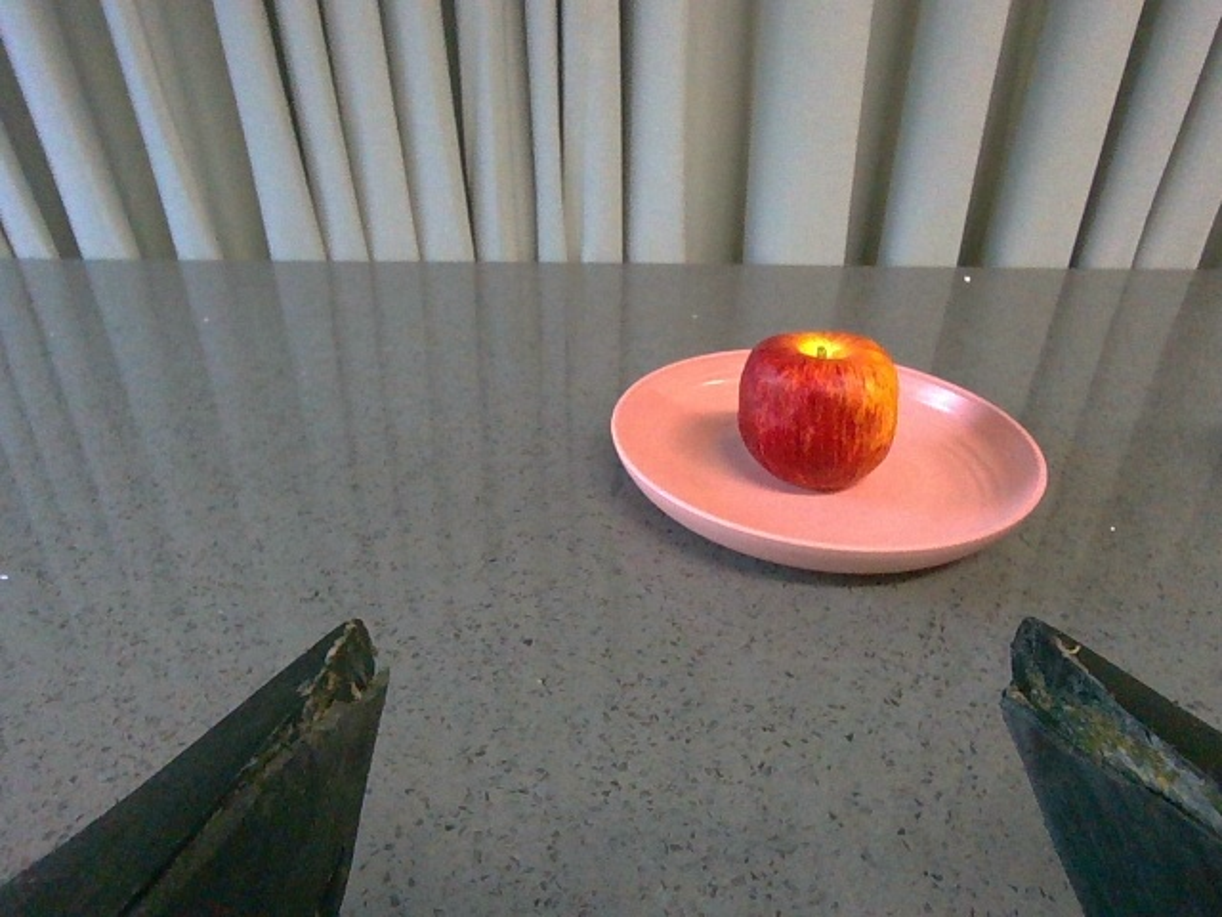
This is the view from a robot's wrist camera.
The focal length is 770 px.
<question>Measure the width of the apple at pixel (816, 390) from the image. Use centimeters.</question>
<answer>6.6 cm</answer>
